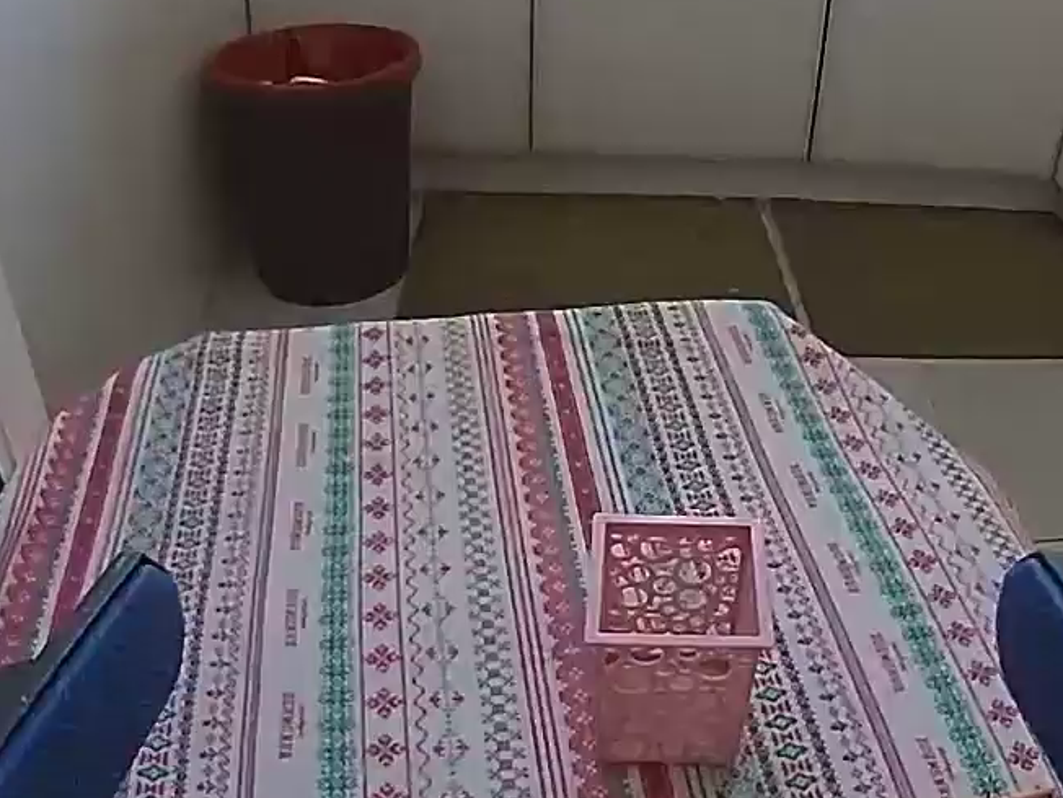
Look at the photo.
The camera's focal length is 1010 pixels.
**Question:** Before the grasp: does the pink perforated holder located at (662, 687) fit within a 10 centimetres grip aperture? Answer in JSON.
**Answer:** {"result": true}

